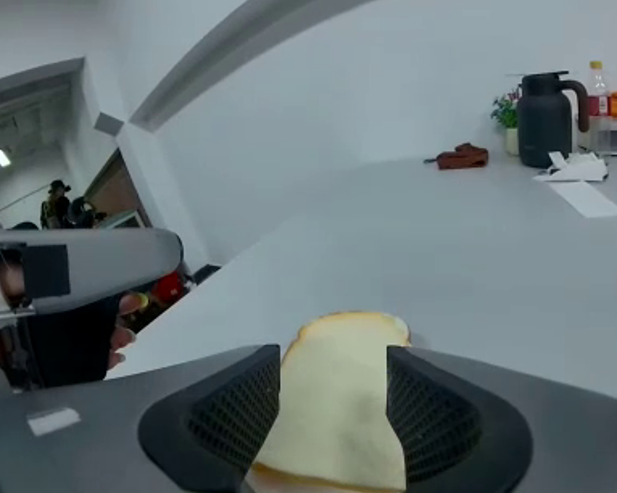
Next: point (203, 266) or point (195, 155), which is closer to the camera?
point (195, 155)
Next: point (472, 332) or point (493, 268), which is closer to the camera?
point (472, 332)
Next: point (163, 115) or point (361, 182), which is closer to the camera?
point (361, 182)
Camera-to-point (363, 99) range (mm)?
740
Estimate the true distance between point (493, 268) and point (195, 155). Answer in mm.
1650
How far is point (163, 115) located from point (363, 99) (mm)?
1457
